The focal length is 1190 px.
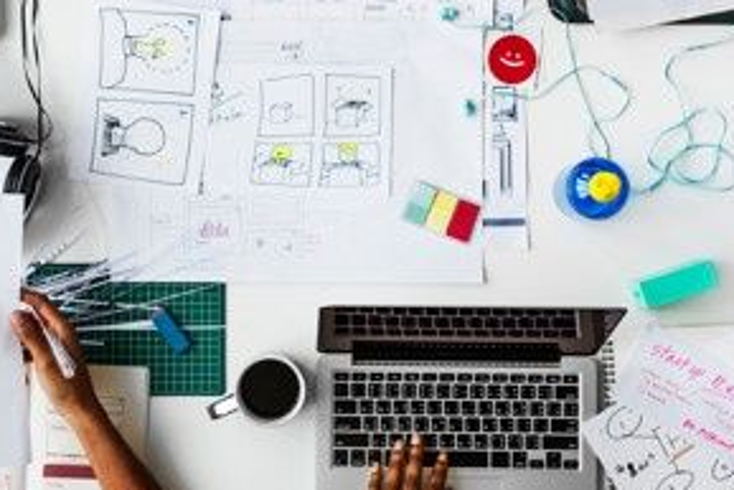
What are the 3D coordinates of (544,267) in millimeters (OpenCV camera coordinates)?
(195, 24, 1334)

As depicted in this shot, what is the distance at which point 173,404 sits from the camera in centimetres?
130

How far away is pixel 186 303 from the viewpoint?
4.27 feet

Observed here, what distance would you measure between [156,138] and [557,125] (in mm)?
446

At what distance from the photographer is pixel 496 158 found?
133 centimetres

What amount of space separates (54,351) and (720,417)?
72 cm

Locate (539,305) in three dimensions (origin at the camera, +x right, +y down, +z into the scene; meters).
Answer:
(0.19, 0.07, 1.33)

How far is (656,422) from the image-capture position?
1314 mm

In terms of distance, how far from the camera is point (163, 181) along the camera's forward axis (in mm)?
1301

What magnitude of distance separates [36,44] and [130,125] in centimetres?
14

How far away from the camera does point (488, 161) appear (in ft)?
4.37

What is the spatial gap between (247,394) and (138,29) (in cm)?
42

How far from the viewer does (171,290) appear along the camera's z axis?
51.2 inches

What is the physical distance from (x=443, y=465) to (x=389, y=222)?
267 mm

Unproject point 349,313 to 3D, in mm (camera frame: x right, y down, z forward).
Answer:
(-20, 74, 1311)

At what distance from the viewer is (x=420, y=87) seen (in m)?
1.33

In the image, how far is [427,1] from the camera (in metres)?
1.33

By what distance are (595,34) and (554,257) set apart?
0.83 ft
